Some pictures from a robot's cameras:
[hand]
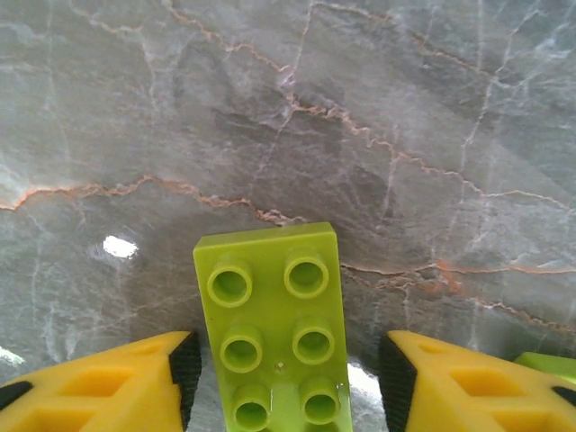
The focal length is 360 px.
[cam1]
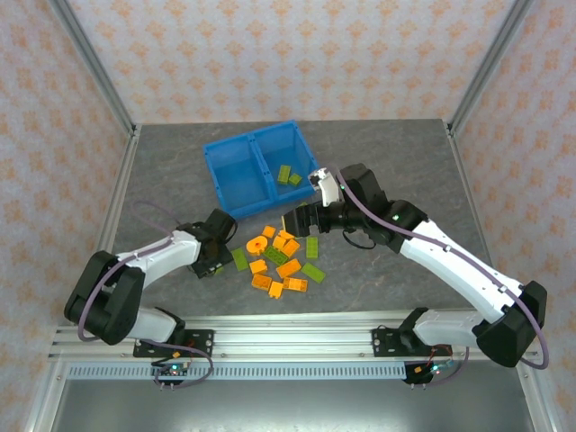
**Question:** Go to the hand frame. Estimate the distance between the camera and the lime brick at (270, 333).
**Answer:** about 8.0 cm

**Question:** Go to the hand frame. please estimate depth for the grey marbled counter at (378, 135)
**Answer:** about 8.1 cm

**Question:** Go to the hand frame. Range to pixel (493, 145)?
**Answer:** about 8.2 cm

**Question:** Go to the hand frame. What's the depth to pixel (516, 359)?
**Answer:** about 9.3 cm

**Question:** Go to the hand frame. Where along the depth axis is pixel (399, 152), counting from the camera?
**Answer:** about 8.2 cm

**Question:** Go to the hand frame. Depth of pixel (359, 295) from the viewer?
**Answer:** about 9.0 cm

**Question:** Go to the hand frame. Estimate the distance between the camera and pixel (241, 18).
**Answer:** about 7.5 cm

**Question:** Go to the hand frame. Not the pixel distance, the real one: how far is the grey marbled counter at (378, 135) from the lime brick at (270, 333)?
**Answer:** about 5.1 cm

